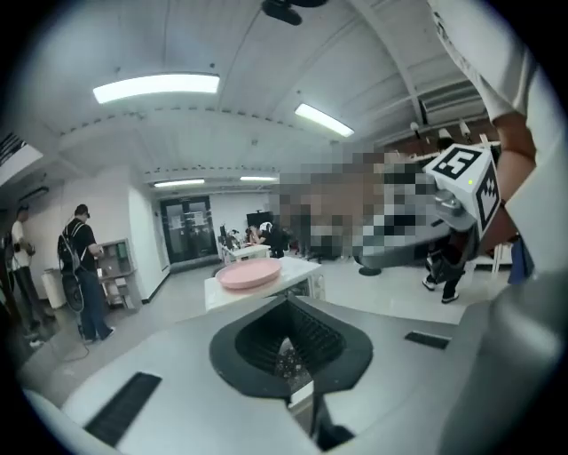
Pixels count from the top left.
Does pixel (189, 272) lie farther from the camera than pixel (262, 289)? Yep.
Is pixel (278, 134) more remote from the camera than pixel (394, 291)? Yep.
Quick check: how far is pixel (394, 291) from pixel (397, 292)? 4 centimetres.
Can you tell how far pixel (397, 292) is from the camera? 147 centimetres.
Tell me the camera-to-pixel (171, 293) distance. 239 centimetres.
